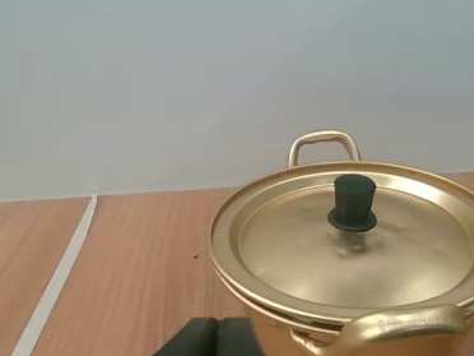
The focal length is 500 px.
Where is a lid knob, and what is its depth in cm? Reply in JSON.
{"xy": [351, 216], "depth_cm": 27.6}
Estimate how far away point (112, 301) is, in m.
0.350
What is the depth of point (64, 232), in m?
0.434
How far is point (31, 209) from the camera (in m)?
0.474
